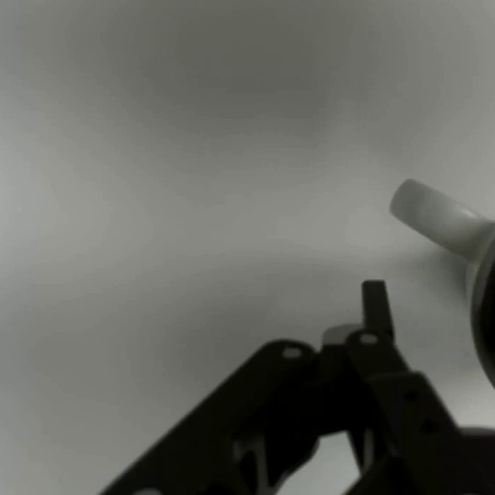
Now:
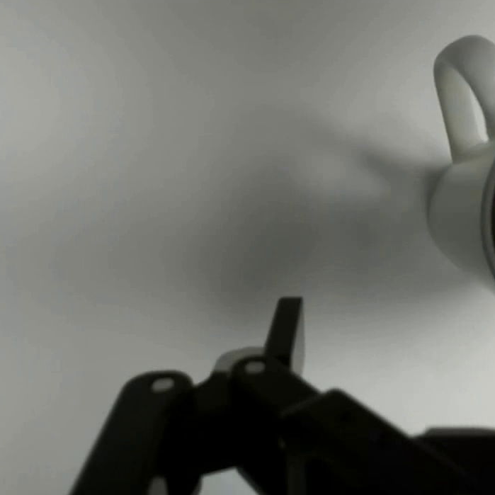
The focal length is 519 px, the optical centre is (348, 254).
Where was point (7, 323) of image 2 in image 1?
[226, 94]
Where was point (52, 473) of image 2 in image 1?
[294, 252]
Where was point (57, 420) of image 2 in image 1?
[291, 193]
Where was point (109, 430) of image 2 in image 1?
on the gripper
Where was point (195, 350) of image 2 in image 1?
[425, 94]
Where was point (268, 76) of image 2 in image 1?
out of view
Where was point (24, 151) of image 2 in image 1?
out of view
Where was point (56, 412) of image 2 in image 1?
[289, 185]
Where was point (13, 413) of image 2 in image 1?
[246, 192]
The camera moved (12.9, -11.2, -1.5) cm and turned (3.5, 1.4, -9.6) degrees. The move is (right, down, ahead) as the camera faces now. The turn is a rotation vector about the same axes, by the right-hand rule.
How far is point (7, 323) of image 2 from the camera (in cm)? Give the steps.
Same point in image 1: (226, 94)
Lens distortion: small
With the camera's turn undone = (226, 94) rotated by (-3.5, -1.4, 9.6) degrees = (240, 108)
Parallax in x = 240 - 7 = 233 px
Pixels from centre = 240 - 348 = -108 px
Depth = (focal length * move right - pixels from centre * move ahead) / parallax = (519 * 12.9 - (-108) * (-1.5)) / 233 = (6695.1 - 162) / 233 = 6533.1 / 233 = 28.0 cm
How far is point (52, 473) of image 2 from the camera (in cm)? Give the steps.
Same point in image 1: (294, 252)
Lens distortion: small
With the camera's turn undone = (294, 252) rotated by (-3.5, -1.4, 9.6) degrees = (280, 274)
Parallax in x = 280 - 52 = 228 px
Pixels from centre = 280 - 348 = -68 px
Depth = (focal length * move right - pixels from centre * move ahead) / parallax = (519 * 12.9 - (-68) * (-1.5)) / 228 = (6695.1 - 102) / 228 = 6593.1 / 228 = 28.9 cm
